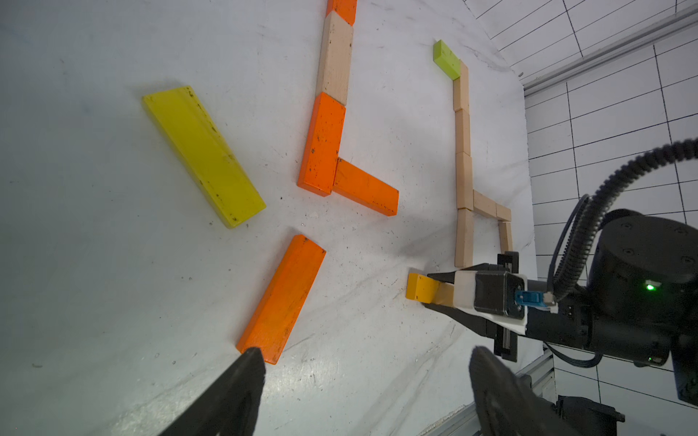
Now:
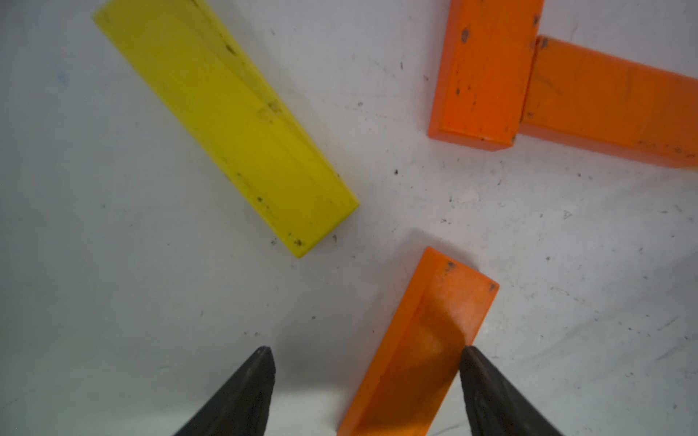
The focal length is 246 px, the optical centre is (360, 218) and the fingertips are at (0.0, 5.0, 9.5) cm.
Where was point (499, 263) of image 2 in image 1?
[327, 247]
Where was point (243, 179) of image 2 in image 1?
[210, 184]
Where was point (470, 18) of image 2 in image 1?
[314, 145]
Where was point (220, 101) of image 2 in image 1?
[205, 148]
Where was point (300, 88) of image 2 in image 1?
[238, 151]
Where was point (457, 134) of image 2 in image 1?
[309, 185]
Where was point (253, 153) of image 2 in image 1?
[217, 174]
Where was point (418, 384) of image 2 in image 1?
[289, 298]
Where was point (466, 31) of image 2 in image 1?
[313, 149]
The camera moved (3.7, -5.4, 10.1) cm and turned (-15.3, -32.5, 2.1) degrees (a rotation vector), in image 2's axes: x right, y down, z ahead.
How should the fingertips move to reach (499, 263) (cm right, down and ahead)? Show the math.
In image 1: (327, 247)
Lens distortion: small
Without the rotation = (327, 247) rotated by (15.3, 32.5, -2.1) degrees = (475, 177)
Disparity in y = 177 - 263 = -86 px
Pixels from centre = 177 - 218 = -41 px
Depth = (focal length · move down - pixels from centre · move ahead) / disparity = (246 · (-5.4) - (-41) · 10.1) / (-86) = (-1328.4 - (-414.1)) / (-86) = -914.3 / (-86) = 10.6 cm
Right of the camera ≈ 5.9 cm
Down from the camera ≈ 1.8 cm
Offset = (right, down, depth) - fingertips = (5.9, 1.8, 10.6) - (0.0, 5.0, 9.5) = (5.9, -3.2, 1.1) cm
If I closed now, would that point be between the fingertips? no
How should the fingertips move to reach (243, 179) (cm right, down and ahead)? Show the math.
In image 1: (210, 184)
Lens distortion: small
Without the rotation = (210, 184) rotated by (15.3, 32.5, -2.1) degrees = (359, 125)
Disparity in x = 359 - 243 = 116 px
Pixels from centre = 359 - 360 = -1 px
Depth = (focal length · move right - pixels from centre · move ahead) / disparity = (246 · 3.7 - (-1) · 10.1) / 116 = (910.2 - (-10.1)) / 116 = 920.3 / 116 = 7.9 cm
Right of the camera = (x - centre x) · depth / focal length = (243 - 360) · 7.9 / 246 = -3.8 cm
Down from the camera = (y - centre y) · depth / focal length = (179 - 218) · 7.9 / 246 = -1.3 cm
Offset = (right, down, depth) - fingertips = (-3.8, -1.3, 7.9) - (0.0, 5.0, 9.5) = (-3.8, -6.3, -1.6) cm
If I closed now, would that point be between the fingertips? no
